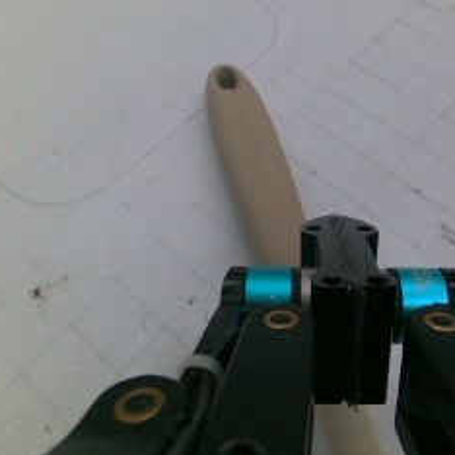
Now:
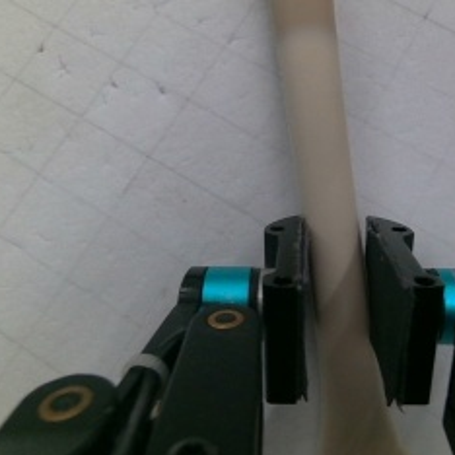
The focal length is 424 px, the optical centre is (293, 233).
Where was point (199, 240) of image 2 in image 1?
out of view
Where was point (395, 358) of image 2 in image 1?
on the gripper
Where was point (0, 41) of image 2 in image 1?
[157, 287]
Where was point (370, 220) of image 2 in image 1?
on the gripper
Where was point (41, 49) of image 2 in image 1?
[191, 300]
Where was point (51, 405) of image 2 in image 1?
on the gripper
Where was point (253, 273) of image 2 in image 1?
on the gripper
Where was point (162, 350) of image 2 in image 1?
on the gripper
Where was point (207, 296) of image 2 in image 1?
on the gripper
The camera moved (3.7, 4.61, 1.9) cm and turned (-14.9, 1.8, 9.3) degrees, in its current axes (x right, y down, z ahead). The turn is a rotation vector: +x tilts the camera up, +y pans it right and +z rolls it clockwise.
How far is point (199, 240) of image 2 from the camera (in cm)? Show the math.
Same point in image 1: out of view, so can't triangulate
Depth ≈ 11.4 cm
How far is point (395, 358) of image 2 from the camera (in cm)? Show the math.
Same point in image 1: it moves with the camera, so can't triangulate
Depth ≈ 7.5 cm
